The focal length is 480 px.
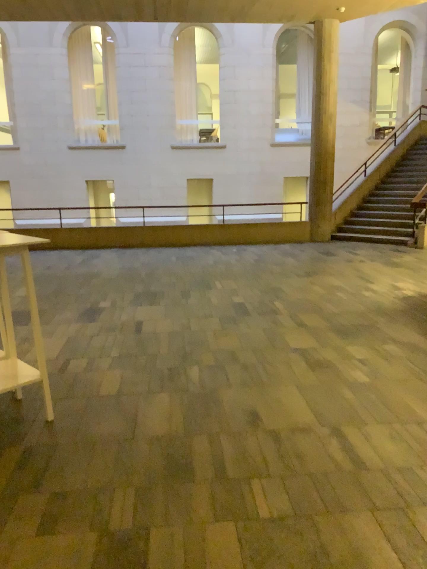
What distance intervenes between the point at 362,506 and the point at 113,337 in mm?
2896

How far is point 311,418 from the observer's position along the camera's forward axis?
10.0ft

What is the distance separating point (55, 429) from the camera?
9.69 feet

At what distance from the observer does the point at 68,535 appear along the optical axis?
6.81ft

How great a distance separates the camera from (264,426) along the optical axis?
9.71ft

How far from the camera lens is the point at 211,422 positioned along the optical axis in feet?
9.92

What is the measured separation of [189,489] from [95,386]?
1401 millimetres

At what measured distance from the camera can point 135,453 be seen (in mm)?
2689

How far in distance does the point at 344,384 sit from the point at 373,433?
672 millimetres

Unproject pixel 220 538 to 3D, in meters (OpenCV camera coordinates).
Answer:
(0.03, 1.13, 2.06)

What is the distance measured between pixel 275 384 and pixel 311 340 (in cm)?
102

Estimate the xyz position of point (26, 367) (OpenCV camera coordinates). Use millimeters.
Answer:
(-1241, 591, 3176)

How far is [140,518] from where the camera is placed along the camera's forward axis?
7.16 ft

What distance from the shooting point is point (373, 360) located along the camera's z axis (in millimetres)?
3965

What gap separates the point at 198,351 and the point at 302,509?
2117mm

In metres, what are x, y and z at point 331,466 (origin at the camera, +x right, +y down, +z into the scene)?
(0.63, 1.01, 2.54)

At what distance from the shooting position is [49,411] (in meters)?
3.03
